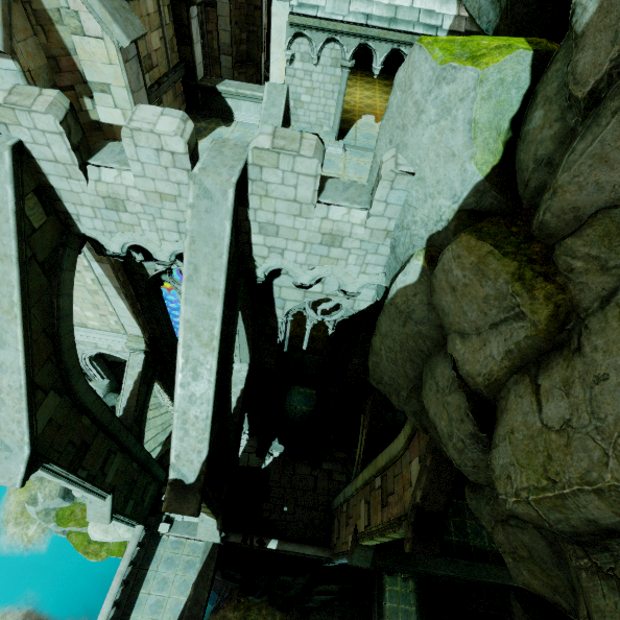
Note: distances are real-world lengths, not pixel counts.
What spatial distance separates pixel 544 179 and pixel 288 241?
4.65 m

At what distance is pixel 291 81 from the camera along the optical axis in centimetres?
1054

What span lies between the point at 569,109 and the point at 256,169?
4675 mm

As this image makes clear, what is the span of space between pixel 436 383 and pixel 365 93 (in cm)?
1549

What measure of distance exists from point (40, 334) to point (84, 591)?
28.5 meters

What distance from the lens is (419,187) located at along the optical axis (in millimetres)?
5967

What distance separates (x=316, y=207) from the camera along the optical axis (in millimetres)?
6889

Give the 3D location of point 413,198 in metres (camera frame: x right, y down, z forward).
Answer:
(1.90, -2.06, 6.15)

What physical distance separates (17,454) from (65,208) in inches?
233

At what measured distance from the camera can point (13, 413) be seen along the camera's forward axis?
7.56m

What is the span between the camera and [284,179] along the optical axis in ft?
20.5

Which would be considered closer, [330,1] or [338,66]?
[330,1]

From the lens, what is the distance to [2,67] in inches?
234

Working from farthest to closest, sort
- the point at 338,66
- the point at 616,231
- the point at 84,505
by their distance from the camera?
1. the point at 84,505
2. the point at 338,66
3. the point at 616,231

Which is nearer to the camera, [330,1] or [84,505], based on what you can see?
[330,1]

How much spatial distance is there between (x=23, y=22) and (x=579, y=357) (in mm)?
10379

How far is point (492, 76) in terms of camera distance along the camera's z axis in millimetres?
4614

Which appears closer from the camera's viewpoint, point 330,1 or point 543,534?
point 543,534

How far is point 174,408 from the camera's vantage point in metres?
7.45

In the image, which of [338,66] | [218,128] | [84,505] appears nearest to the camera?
[338,66]

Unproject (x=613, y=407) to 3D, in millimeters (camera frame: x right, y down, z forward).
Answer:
(2965, 950, 3383)

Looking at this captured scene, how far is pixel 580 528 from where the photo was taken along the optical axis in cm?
366

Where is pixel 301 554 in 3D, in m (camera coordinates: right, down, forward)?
(-0.48, 12.15, 16.95)
